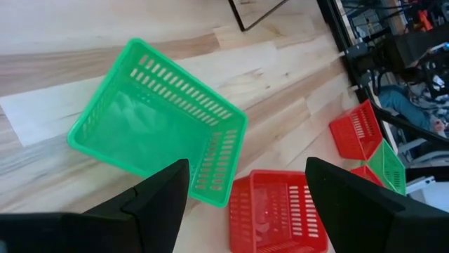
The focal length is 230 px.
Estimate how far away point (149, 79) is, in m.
0.25
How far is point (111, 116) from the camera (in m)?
0.23
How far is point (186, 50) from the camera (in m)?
0.32
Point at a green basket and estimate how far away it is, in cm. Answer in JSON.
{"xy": [156, 119], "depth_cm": 26.6}
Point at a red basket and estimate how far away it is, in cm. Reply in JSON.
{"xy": [275, 221], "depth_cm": 34.9}
